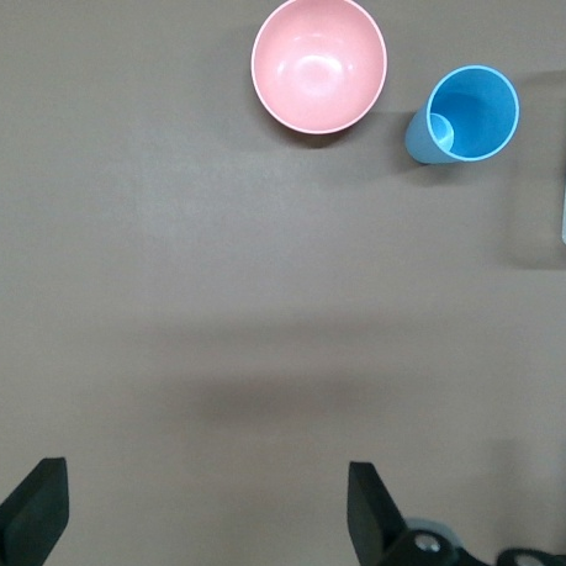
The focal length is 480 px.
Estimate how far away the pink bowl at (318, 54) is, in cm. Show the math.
Real size ≈ 13.5 cm
Edge pixels: (252, 67), (386, 67)
Apparent size = 386 - 252 = 134 px
Distance = focal length * real size / apparent size = 480 * 13.5 / 134 = 48.4 cm
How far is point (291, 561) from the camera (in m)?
0.595
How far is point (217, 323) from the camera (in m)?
0.561
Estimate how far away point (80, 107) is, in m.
0.534
